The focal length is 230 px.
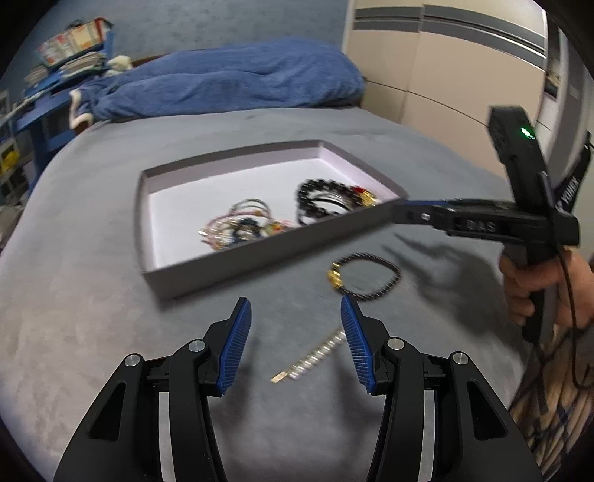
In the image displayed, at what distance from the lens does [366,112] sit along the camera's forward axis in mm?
927

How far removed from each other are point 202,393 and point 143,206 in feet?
0.729

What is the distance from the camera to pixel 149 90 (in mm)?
631

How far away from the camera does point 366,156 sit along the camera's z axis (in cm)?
44.3

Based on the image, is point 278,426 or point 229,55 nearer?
point 278,426

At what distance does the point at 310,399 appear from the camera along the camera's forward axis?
115 mm

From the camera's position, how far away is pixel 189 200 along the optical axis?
252mm

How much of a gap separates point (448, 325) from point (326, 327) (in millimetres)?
111

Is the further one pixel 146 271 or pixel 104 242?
pixel 104 242

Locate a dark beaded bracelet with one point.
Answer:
(365, 276)

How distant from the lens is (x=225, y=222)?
0.228 m

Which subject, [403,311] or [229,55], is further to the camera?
[229,55]

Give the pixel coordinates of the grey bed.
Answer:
(92, 297)

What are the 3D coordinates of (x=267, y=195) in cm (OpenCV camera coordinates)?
(-3.7, -6.1, 27.5)

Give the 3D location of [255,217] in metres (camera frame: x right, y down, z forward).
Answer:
(-0.044, -0.030, 0.241)

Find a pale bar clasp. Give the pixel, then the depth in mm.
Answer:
[312,360], 134 mm

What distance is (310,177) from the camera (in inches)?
12.78

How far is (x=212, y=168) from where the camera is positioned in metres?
0.292

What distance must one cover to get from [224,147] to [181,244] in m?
0.283

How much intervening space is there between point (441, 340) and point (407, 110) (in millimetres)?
1640
